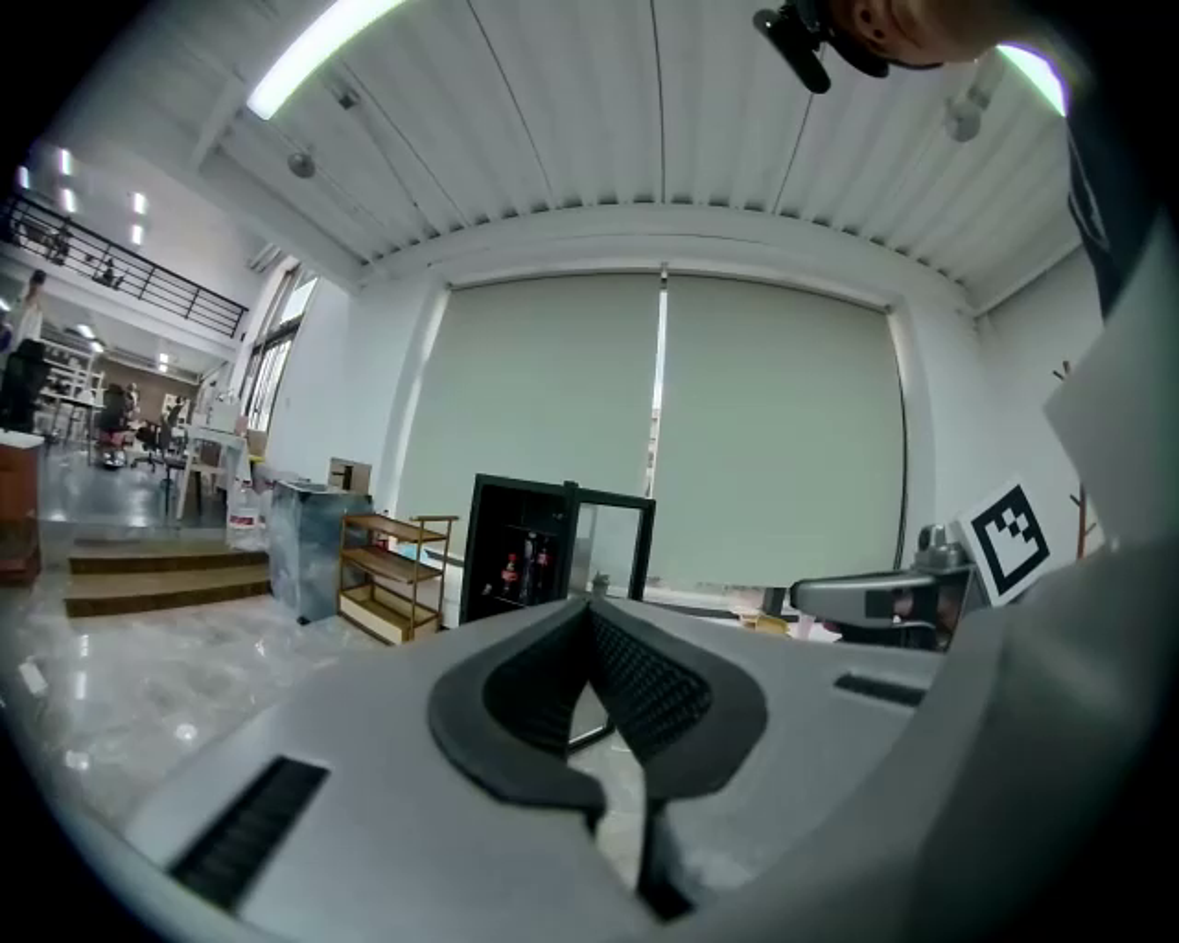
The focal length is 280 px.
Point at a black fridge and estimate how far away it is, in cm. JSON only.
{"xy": [542, 542], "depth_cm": 116.4}
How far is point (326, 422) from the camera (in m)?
1.906
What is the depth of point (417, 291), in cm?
186.7
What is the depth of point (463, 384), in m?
1.867
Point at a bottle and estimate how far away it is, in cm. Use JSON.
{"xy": [509, 575], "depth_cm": 99.0}
